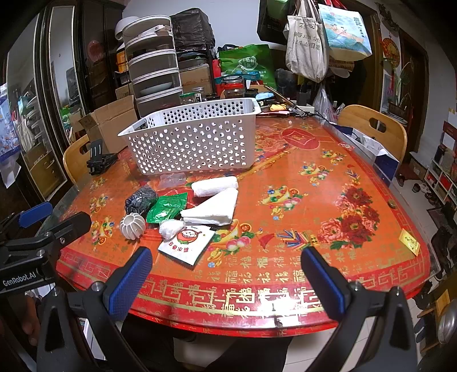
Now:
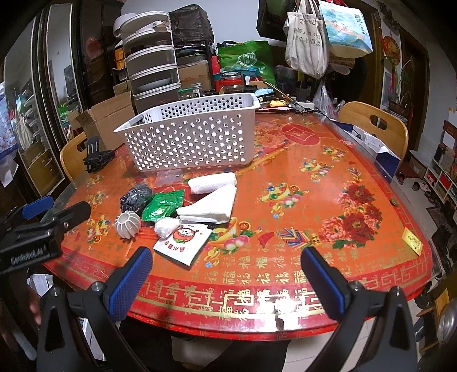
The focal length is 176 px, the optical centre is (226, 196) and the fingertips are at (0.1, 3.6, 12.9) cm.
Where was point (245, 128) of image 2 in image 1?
[246, 132]
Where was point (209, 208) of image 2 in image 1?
[212, 210]
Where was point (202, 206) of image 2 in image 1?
[205, 208]
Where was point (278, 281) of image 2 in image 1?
[277, 280]
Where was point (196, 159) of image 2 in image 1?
[199, 163]
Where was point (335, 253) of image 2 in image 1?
[333, 254]
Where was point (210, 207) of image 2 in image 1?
[213, 209]
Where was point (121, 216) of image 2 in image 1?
[126, 218]
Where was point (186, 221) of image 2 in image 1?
[189, 223]
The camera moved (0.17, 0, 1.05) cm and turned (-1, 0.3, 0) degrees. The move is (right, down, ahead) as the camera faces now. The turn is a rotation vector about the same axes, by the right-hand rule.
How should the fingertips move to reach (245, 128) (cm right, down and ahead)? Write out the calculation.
Match in image 1: (246, 132)
Lens distortion: small
With the camera's turn undone = (246, 132) rotated by (1, -0.3, 0) degrees = (245, 129)
Parallax in y = 129 - 128 = 1 px, too small to triangulate
Depth by eye ≈ 29.2 cm
Right of the camera ≈ 3.4 cm
Down from the camera ≈ -12.0 cm
Offset = (right, down, depth) - fingertips = (3.4, -12.0, 29.2) - (0.1, 3.6, 12.9) = (3.3, -15.6, 16.3) cm
Between the fingers? no
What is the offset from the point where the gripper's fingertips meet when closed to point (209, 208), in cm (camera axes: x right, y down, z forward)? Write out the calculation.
Match in image 1: (212, 210)
Lens distortion: small
With the camera's turn undone = (212, 210) rotated by (1, -0.3, 0) degrees = (211, 207)
Parallax in x = 211 - 209 = 2 px, too small to triangulate
Depth by eye ≈ 24.3 cm
Right of the camera = (x - centre x) × depth / focal length = (209 - 226) × 24.3 / 176 = -2.3 cm
Down from the camera = (y - centre y) × depth / focal length = (208 - 196) × 24.3 / 176 = 1.7 cm
Offset = (right, down, depth) - fingertips = (-2.3, 1.7, 24.3) - (0.1, 3.6, 12.9) = (-2.4, -1.9, 11.4) cm
Between the fingers? no
